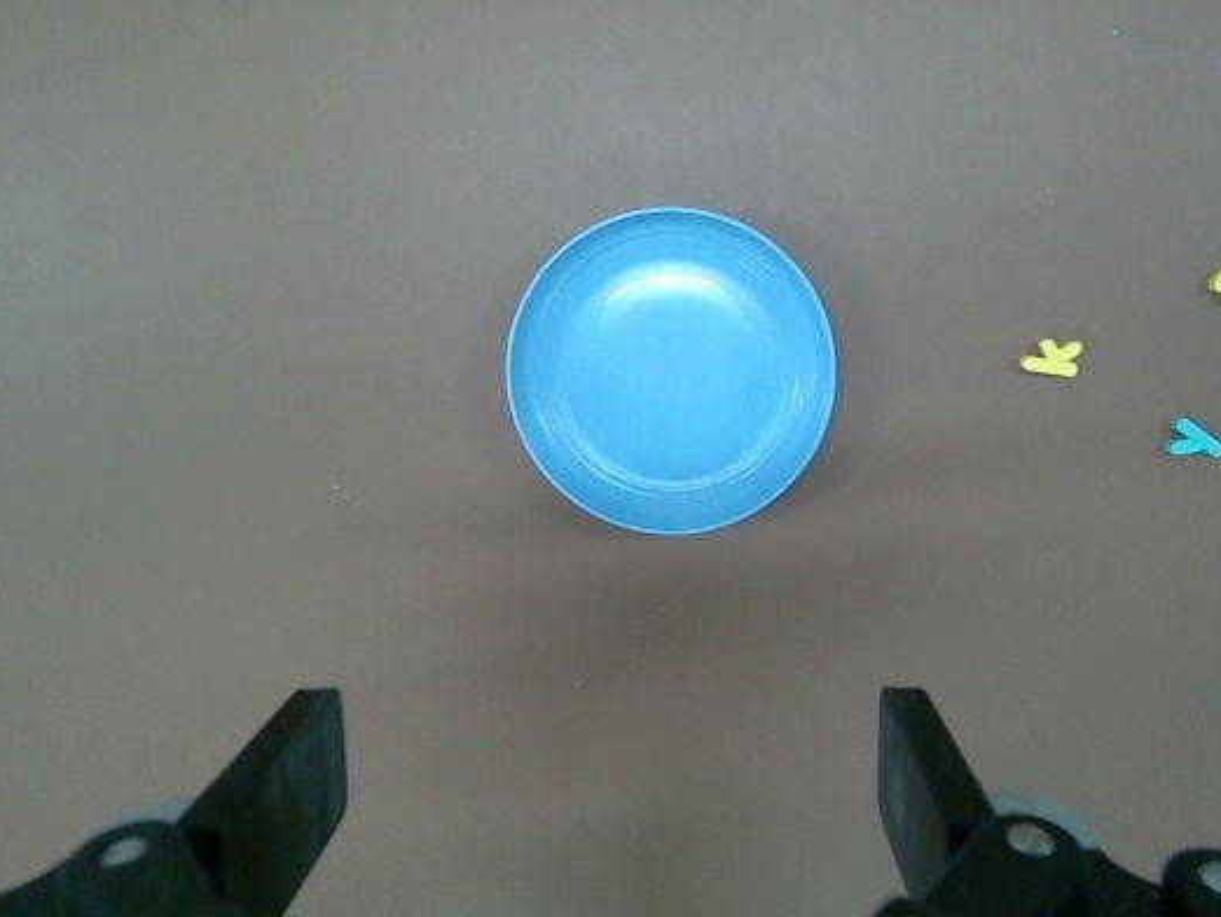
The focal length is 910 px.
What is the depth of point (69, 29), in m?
0.561
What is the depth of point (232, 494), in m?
0.585
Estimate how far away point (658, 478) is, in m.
0.563
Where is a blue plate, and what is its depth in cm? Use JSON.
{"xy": [672, 349], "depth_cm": 55.9}
